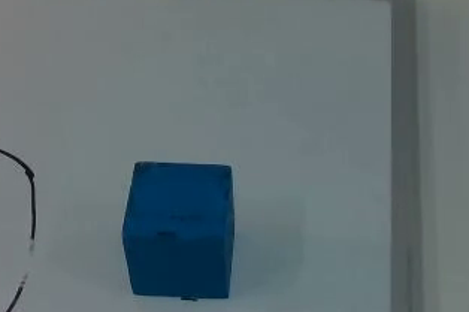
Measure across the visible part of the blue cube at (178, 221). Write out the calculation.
Physical size ≈ 6.8 cm
Edges: (176, 297), (180, 163)
Apparent size = √((180 − 176)² + (297 − 163)²) = 134 px
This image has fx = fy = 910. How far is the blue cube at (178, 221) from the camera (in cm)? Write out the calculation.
Distance from the camera = focal length × physical size / apparent size = 910 × 6.8 / 134 = 46.2 cm
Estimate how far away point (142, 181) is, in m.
0.45
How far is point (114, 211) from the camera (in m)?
0.51
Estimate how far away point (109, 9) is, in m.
0.63
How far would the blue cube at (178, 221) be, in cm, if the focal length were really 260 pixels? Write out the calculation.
Distance from the camera = focal length × physical size / apparent size = 260 × 6.8 / 134 = 13.2 cm
